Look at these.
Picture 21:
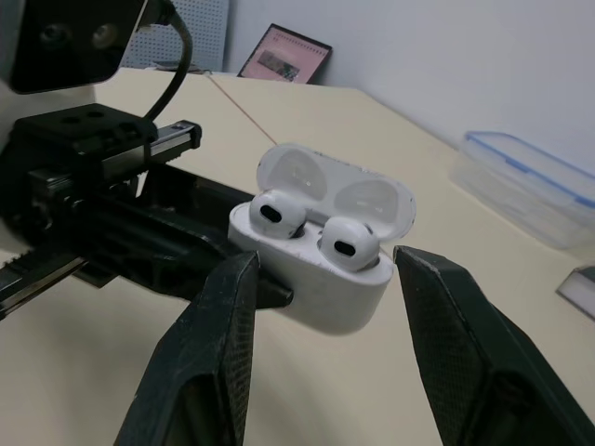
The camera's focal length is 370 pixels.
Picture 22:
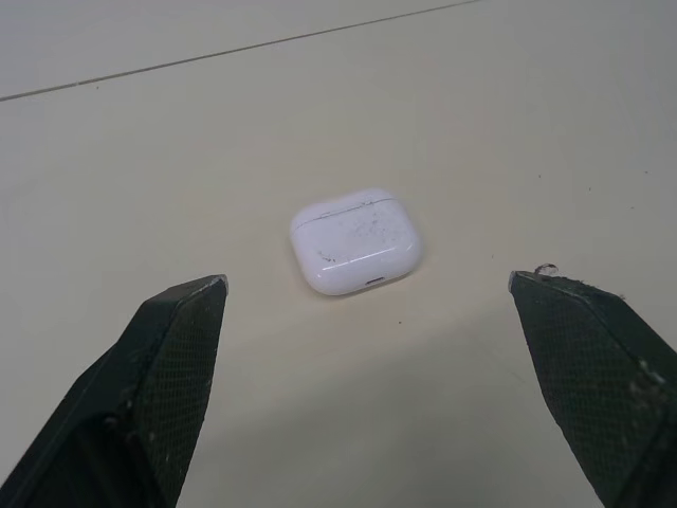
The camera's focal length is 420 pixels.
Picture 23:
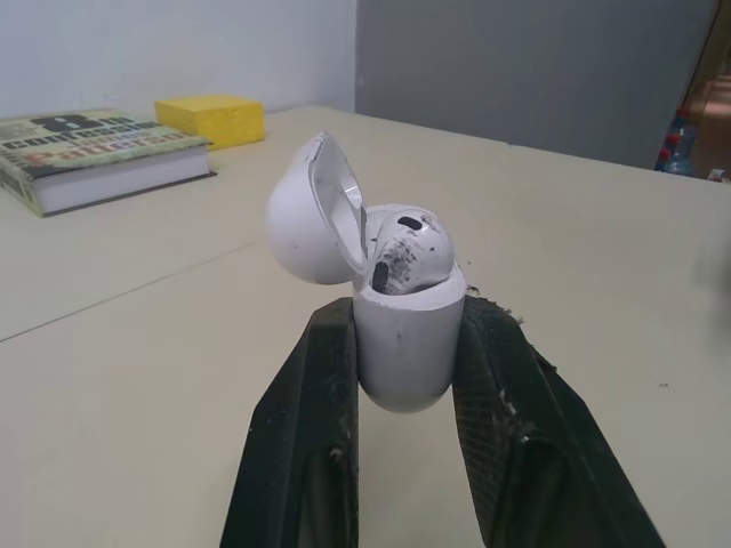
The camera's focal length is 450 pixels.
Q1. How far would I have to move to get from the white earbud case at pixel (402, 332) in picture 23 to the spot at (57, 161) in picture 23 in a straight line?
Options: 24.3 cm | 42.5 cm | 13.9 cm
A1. 42.5 cm

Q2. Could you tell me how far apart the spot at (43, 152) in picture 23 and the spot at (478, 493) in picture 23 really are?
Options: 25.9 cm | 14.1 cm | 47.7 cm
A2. 47.7 cm

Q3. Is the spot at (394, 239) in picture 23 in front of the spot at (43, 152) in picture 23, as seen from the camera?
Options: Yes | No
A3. Yes

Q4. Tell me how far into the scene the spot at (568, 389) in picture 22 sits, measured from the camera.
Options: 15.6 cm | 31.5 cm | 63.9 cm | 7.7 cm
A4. 7.7 cm

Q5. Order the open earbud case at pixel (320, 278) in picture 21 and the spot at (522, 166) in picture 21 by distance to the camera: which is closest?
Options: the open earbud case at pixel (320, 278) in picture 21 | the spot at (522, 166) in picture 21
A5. the open earbud case at pixel (320, 278) in picture 21

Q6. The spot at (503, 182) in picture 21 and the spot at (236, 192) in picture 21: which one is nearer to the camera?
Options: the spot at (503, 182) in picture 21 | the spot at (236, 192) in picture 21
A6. the spot at (236, 192) in picture 21

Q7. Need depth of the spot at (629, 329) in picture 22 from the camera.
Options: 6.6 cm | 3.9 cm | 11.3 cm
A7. 6.6 cm

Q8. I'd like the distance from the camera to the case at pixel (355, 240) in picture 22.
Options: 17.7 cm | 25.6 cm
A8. 17.7 cm

